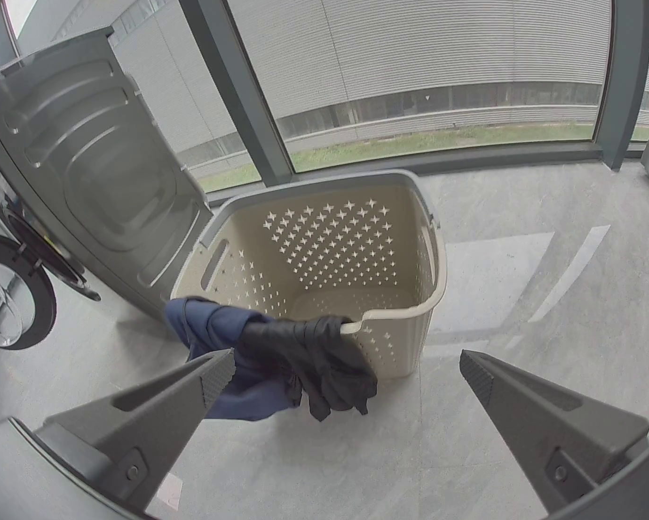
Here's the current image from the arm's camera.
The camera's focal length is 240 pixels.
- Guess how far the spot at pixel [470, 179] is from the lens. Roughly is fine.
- 81 cm.
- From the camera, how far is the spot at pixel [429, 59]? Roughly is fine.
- 62 cm.
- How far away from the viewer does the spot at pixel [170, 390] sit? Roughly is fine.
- 7 cm.
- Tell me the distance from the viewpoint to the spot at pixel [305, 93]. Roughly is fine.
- 79 cm.
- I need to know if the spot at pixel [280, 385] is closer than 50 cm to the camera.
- Yes.
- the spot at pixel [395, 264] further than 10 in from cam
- Yes.
